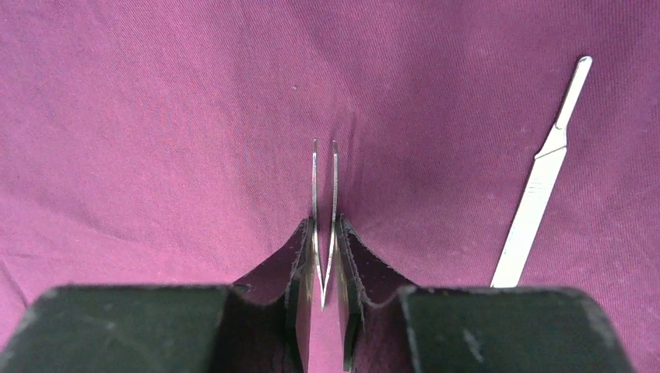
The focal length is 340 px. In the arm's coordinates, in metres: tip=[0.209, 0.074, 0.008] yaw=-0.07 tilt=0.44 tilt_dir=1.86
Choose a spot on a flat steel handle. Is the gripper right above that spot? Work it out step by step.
Flat steel handle: at (537, 195)
Spot straight below the gripper: (325, 222)
Error right in the picture ≈ 0.083 m
Error up in the picture ≈ 0.023 m
Picture right, in the arm's axes = (cos(yaw), sin(yaw)) = (cos(-0.07), sin(-0.07)) = (0.998, -0.070)
Picture up, in the arm's axes = (-sin(yaw), cos(yaw)) = (0.070, 0.998)
Move = error right · picture right + error up · picture up = 0.083 · (0.998, -0.070) + 0.023 · (0.070, 0.998) = (0.084, 0.017) m
Goal = tip + move = (0.209, 0.074) + (0.084, 0.017) = (0.293, 0.091) m
Distance to move = √(0.084² + 0.017²) = 0.086 m
Lined up (within 0.02 m)? 0.086 ≥ 0.02, so no
